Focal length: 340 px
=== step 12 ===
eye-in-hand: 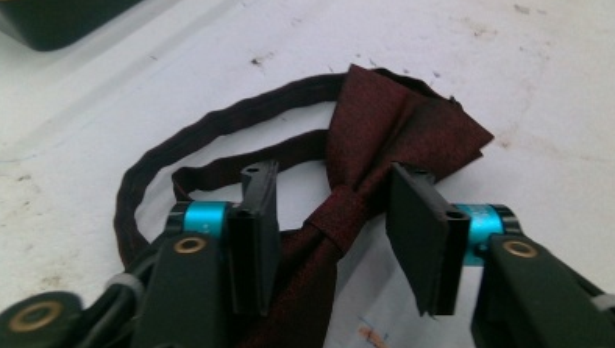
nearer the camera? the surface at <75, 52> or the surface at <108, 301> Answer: surface at <108, 301>
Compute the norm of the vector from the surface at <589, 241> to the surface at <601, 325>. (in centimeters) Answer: 8.1
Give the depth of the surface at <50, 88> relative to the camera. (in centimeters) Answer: 17.4
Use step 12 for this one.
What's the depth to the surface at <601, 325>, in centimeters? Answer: 4.9
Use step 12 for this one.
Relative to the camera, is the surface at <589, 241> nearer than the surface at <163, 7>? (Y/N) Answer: Y
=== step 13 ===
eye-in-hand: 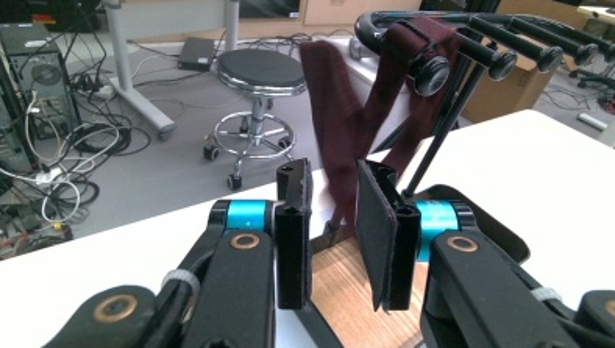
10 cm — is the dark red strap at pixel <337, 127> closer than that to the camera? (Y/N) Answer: N
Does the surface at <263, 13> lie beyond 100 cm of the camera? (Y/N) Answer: Y
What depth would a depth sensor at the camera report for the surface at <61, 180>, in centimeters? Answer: 111.5
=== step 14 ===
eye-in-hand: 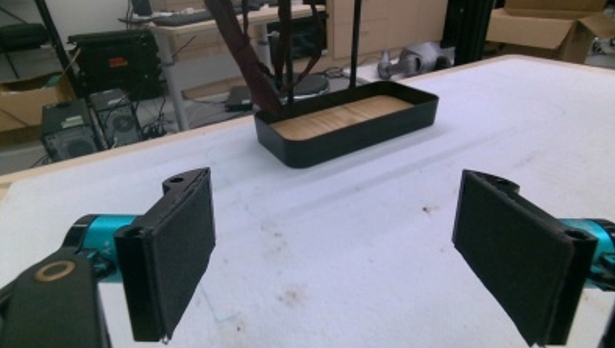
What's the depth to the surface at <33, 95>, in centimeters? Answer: 193.1
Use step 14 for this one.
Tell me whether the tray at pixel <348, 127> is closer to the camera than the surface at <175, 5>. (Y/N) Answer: Y
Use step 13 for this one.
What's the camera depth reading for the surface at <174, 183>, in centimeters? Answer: 125.9
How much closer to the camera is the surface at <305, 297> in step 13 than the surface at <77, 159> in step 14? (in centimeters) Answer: 28.3
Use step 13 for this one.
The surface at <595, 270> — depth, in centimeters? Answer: 32.2
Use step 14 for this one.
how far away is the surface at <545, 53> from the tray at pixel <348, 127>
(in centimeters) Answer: 190.8
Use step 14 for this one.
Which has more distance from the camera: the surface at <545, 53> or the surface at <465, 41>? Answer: surface at <545, 53>
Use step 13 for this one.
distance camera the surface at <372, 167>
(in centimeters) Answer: 10.3
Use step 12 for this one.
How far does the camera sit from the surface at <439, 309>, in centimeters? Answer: 7.3
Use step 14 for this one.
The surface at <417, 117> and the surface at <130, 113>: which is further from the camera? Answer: surface at <130, 113>
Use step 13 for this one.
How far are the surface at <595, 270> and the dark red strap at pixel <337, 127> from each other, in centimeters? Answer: 34.4
